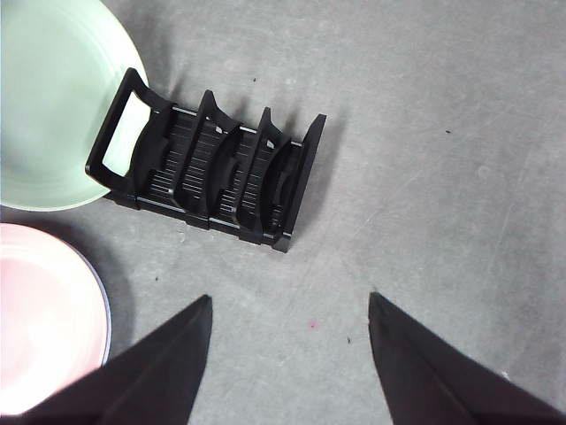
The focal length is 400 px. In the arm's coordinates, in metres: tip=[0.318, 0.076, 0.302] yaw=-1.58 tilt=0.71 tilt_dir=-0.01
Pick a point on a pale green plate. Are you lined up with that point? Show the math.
Pale green plate: at (67, 52)
Going straight down, the gripper lands at: (287, 337)
Gap right in the image ~ -0.206 m
Gap up in the image ~ 0.243 m
Image right, in the arm's axes = (cos(yaw), sin(yaw)) = (cos(-1.58), sin(-1.58)) = (-0.009, -1.000)
Image up, in the arm's axes = (-sin(yaw), cos(yaw)) = (1.000, -0.009)
Move = gap right * image right + gap up * image up = -0.206 * (-0.009, -1.000) + 0.243 * (1.000, -0.009) = (0.245, 0.204) m
New position = tip + move = (0.318, 0.076) + (0.245, 0.204) = (0.563, 0.280) m
Length of the move = sqrt(0.245**2 + 0.204**2) = 0.319 m
Lined up (within 0.02 m)? 0.319 >= 0.02, so no
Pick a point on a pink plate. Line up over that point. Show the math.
Pink plate: at (54, 303)
Going straight down, the gripper lands at: (287, 337)
Gap right in the image ~ -0.216 m
Gap up in the image ~ 0.026 m
Image right, in the arm's axes = (cos(yaw), sin(yaw)) = (cos(-1.58), sin(-1.58)) = (-0.009, -1.000)
Image up, in the arm's axes = (-sin(yaw), cos(yaw)) = (1.000, -0.009)
Move = gap right * image right + gap up * image up = -0.216 * (-0.009, -1.000) + 0.026 * (1.000, -0.009) = (0.028, 0.216) m
New position = tip + move = (0.318, 0.076) + (0.028, 0.216) = (0.346, 0.292) m
Length of the move = sqrt(0.028**2 + 0.216**2) = 0.218 m
Already lined up (within 0.02 m)? 0.218 >= 0.02, so no
